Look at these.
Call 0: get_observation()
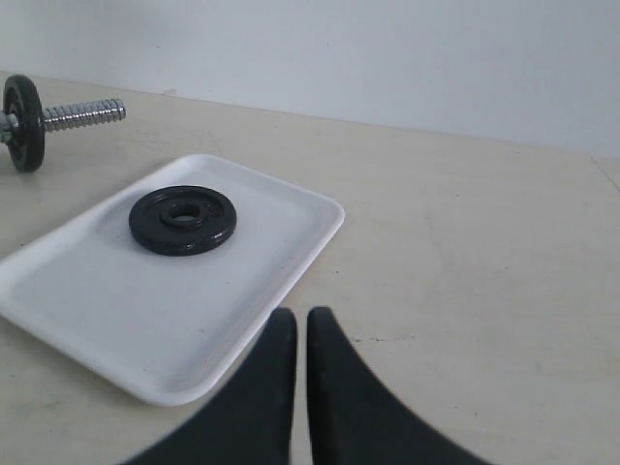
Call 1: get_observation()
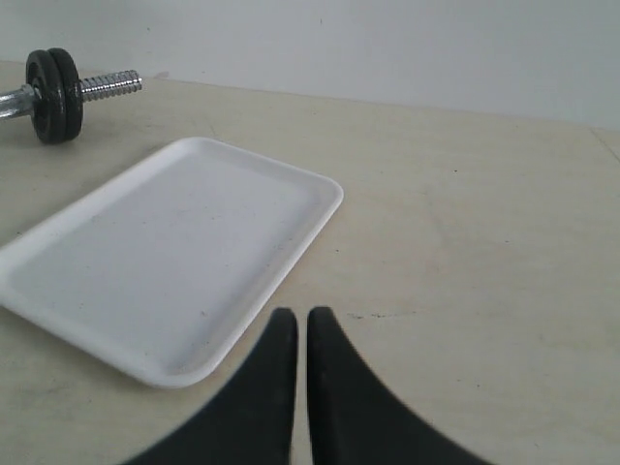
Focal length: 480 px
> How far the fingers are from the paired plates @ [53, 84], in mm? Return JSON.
{"estimate_mm": 434}
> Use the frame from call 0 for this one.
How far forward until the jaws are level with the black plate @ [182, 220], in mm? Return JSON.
{"estimate_mm": 308}
